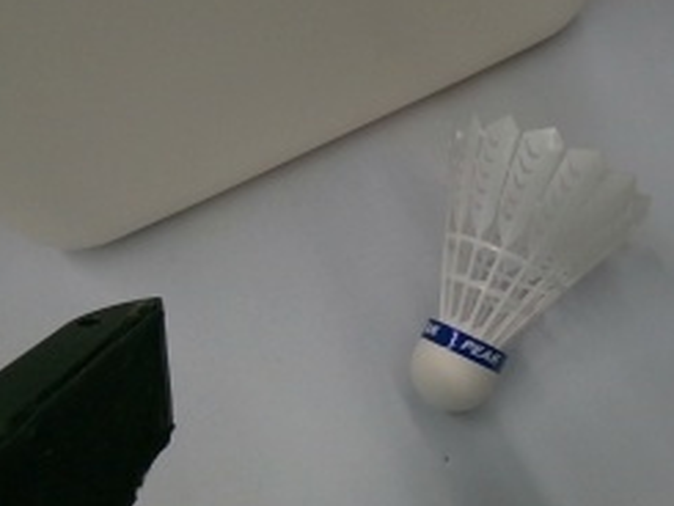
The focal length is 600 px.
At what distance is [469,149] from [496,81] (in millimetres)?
86

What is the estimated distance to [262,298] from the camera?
214 millimetres

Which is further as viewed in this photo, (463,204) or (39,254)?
(39,254)

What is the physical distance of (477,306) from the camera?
16.4cm

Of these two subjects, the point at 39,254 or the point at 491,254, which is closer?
the point at 491,254

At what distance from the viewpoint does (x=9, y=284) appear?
0.239 metres

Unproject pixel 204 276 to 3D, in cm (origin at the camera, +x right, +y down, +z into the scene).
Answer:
(-4.7, 0.9, 22.3)

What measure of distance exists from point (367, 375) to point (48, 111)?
11.9 cm

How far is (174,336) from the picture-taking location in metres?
0.213

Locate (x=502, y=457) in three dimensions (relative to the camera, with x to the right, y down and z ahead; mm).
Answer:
(49, 61, 172)

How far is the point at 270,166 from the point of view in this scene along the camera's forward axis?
0.227 m

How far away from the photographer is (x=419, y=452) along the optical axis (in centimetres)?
17.7

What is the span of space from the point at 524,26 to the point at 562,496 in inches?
6.44

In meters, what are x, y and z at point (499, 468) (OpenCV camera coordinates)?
(0.048, 0.064, 0.170)

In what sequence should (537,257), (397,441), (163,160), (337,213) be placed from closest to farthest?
1. (537,257)
2. (397,441)
3. (163,160)
4. (337,213)

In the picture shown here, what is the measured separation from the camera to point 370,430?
18.4 cm

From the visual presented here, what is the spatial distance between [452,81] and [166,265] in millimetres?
128

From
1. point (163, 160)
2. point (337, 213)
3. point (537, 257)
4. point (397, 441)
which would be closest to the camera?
point (537, 257)

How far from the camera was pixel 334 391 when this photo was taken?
0.192 meters

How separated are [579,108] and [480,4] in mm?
59

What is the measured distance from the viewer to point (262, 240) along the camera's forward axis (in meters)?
0.225

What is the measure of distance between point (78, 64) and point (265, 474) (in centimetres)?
12.6

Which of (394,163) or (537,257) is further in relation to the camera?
(394,163)
